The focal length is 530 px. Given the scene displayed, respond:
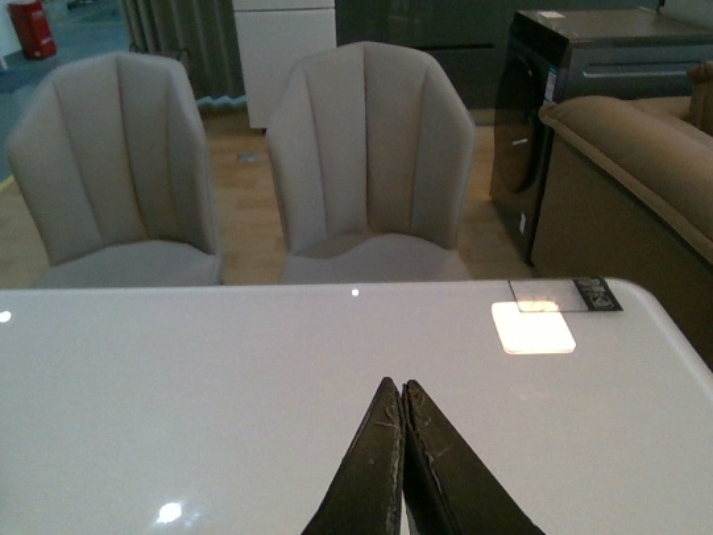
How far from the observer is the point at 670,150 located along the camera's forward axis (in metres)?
1.174

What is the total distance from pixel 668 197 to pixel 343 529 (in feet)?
4.120

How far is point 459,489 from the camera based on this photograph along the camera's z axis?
0.231 feet

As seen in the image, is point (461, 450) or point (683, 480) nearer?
point (461, 450)

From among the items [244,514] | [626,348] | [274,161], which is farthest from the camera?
[274,161]

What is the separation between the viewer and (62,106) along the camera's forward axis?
45.74 inches

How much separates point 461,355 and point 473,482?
22.34 inches

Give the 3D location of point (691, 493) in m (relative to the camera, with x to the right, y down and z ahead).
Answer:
(0.305, 0.206, 0.469)

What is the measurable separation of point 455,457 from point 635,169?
1.353 meters

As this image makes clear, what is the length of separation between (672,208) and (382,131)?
0.635m

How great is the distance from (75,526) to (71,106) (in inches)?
39.53

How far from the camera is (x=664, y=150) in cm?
118.2

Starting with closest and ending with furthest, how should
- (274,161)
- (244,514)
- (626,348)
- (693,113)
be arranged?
1. (244,514)
2. (626,348)
3. (274,161)
4. (693,113)

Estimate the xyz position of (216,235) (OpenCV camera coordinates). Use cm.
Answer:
(-34.7, -8.0, 130.4)

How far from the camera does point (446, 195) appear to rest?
1.197m

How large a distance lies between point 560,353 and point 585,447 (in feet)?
0.443

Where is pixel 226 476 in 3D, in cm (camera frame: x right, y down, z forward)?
(-12.2, 19.5, 48.3)

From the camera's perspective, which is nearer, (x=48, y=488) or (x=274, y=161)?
(x=48, y=488)

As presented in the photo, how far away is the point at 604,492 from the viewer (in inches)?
18.54

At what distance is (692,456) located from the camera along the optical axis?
19.77 inches

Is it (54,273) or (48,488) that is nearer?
(48,488)

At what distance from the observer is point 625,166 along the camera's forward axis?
1.278 meters

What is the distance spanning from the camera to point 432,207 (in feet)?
4.035
